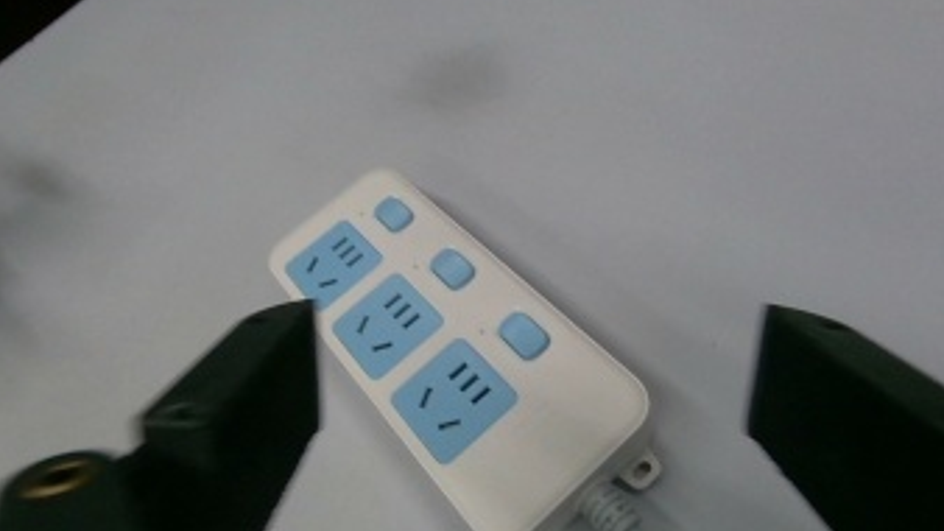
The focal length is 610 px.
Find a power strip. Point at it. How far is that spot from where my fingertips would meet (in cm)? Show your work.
Where the fingertips would meet: pixel (521, 325), depth ≈ 11.2 cm
Power strip: pixel (512, 409), depth ≈ 20.0 cm
Forward = object depth − fingertip depth = 20.0 − 11.2 = 8.8 cm
Right of the fingertips ≈ 0.4 cm
Down from the fingertips ≈ 3.3 cm
Total distance = √(forward² + right² + down²) = √(8.8² + 0.4² + 3.3²) = 9.4 cm
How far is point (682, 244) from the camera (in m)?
0.247
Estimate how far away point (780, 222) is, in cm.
24.0
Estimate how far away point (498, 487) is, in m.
0.189
